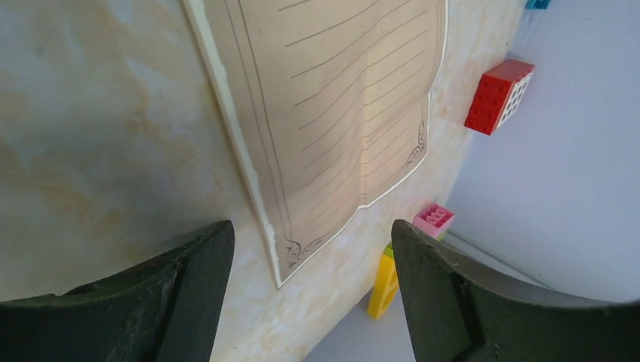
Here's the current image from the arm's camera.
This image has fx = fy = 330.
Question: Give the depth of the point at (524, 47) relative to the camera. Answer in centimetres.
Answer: approximately 40.2 centimeters

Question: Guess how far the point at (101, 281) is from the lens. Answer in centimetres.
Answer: approximately 8.0 centimeters

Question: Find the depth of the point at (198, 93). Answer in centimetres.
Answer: approximately 10.9 centimeters

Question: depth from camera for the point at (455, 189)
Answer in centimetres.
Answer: approximately 53.6 centimeters

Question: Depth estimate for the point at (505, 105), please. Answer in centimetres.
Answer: approximately 36.3 centimeters

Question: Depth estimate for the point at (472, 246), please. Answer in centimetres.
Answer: approximately 54.9 centimeters

